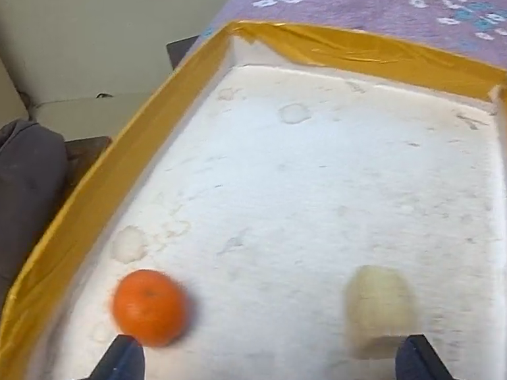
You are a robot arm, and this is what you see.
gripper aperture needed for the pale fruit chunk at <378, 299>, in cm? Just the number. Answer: 3.0
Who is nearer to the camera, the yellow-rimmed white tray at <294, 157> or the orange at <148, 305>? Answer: orange
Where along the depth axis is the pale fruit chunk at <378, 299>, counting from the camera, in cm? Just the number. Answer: 15.9
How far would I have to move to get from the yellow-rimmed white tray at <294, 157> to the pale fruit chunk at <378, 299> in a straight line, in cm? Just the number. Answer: 12.1
